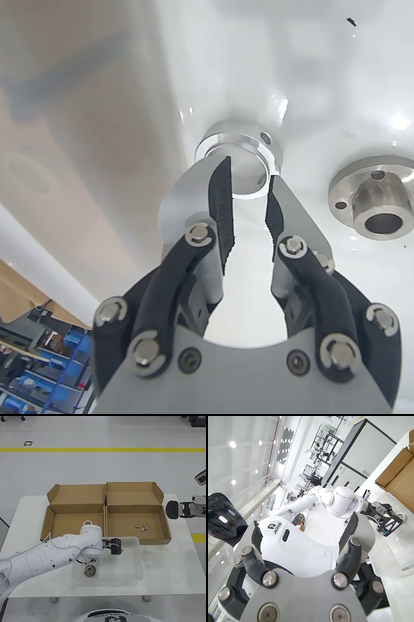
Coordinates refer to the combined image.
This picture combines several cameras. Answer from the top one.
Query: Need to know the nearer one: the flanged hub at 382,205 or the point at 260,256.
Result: The flanged hub at 382,205.
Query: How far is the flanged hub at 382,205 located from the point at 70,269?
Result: 14.0 cm.
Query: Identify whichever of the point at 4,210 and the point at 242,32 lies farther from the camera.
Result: The point at 242,32.
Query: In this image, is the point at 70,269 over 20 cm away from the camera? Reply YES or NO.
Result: NO.
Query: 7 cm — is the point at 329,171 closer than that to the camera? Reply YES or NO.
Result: NO.
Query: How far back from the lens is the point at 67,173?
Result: 9.5 cm.
